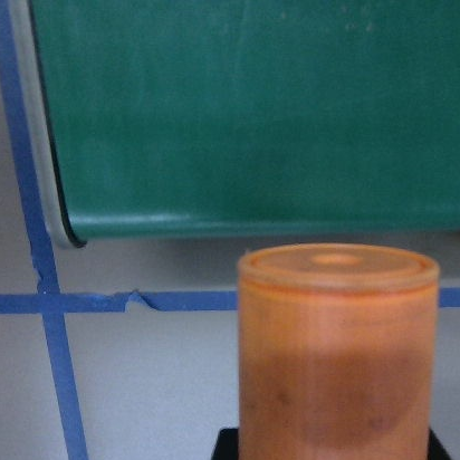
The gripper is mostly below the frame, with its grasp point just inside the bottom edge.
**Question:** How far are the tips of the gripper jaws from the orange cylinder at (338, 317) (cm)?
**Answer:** About 6.5cm straight-line.

